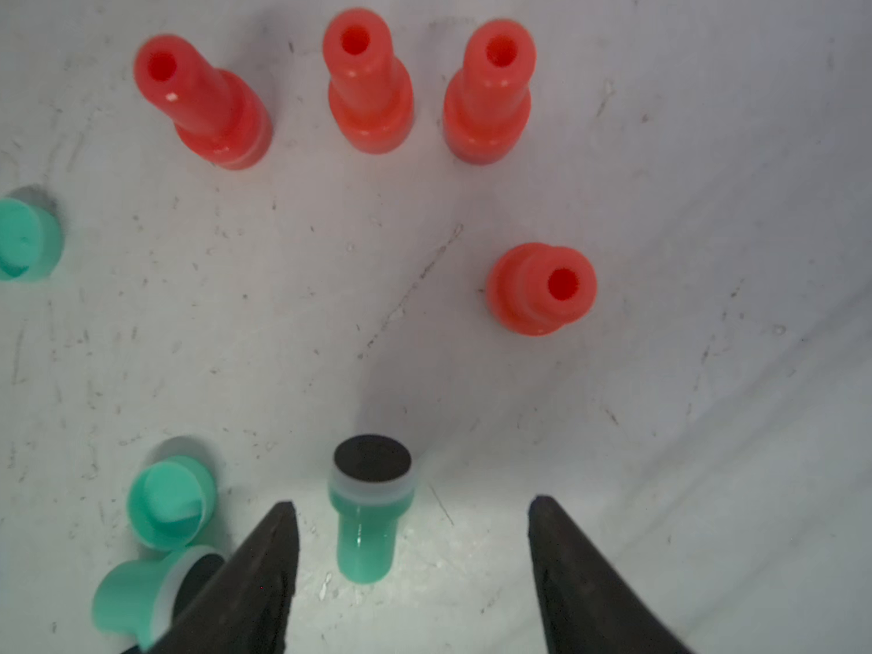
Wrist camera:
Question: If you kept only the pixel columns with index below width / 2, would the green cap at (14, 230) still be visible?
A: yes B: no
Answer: A: yes

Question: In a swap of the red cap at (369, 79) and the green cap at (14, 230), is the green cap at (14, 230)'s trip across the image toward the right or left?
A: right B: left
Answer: A: right

